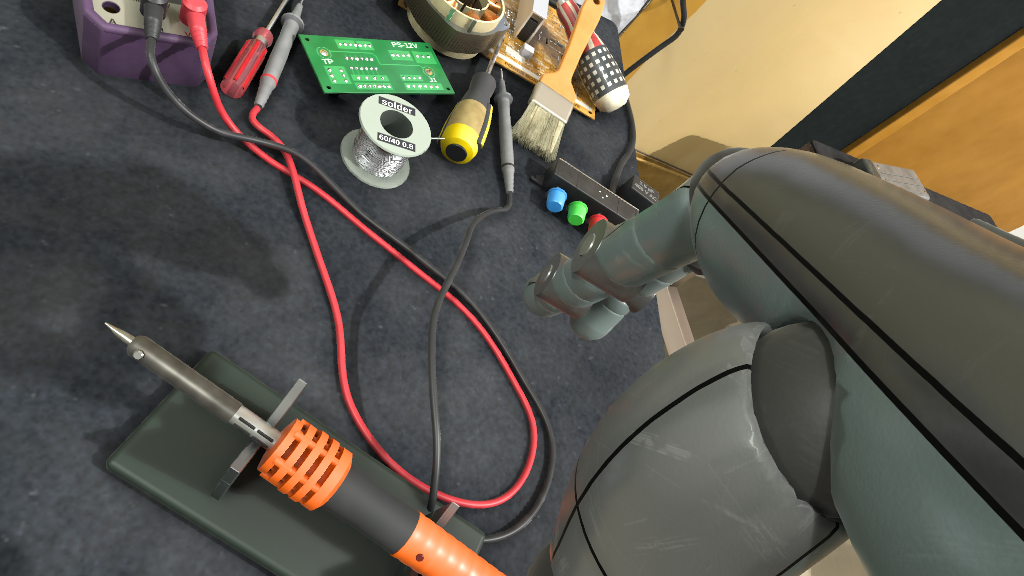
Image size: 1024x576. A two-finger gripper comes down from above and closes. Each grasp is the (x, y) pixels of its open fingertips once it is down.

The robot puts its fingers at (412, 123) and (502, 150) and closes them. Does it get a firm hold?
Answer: Yes

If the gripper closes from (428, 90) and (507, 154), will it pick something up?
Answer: Yes

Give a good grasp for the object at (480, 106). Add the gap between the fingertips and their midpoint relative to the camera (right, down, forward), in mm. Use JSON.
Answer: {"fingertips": [[436, 103], [494, 140]], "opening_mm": 45, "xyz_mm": [-31, -112, 430]}

